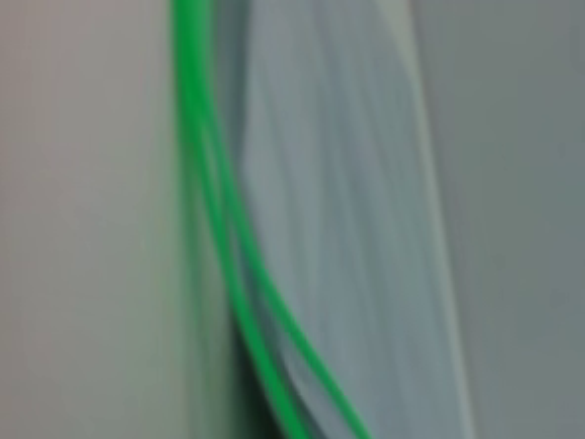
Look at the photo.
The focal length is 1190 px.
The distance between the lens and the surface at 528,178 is 49 centimeters.
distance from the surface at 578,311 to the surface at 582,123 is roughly 8 centimeters
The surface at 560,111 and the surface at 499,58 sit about 4 centimeters from each other.
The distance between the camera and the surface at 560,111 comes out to 49 centimeters.
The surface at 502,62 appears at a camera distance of 51 centimeters.
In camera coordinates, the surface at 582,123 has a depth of 49 centimeters.
